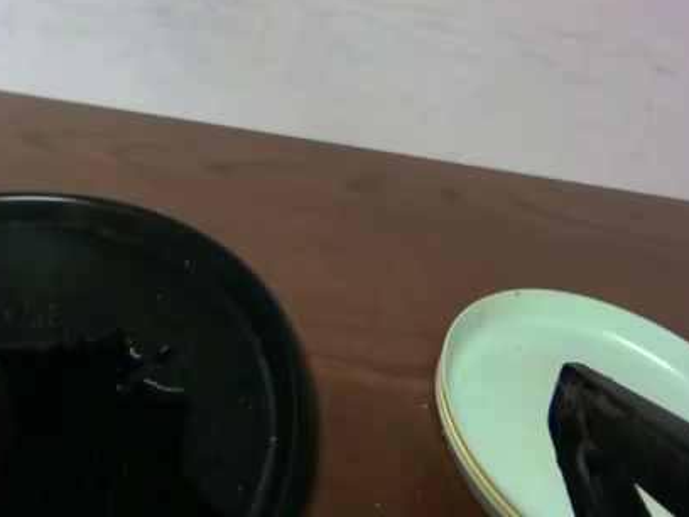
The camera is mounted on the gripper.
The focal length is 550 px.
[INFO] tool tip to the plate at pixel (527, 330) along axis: 211 mm.
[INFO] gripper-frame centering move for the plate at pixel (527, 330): 158 mm right, 140 mm down.
